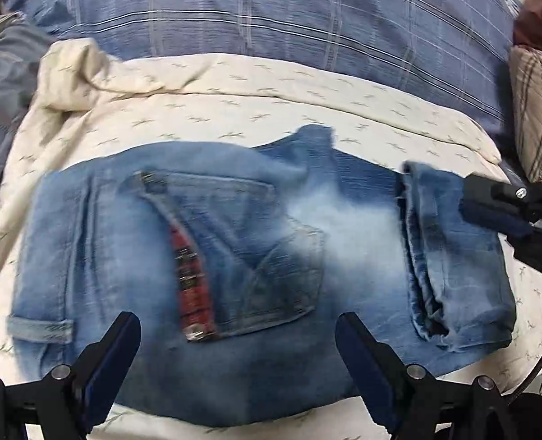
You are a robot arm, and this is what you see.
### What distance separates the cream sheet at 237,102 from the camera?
It's 0.339 m away.

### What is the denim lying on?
A cream patterned cloth

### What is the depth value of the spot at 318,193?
I'd estimate 0.230 m.

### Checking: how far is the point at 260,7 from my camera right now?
Maybe 0.357 m.

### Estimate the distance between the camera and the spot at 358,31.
I'd estimate 0.389 m.

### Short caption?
Gripper above folded denim

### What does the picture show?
A dark robot gripper reaches toward bunched blue denim clothing lying on a cream patterned fabric.

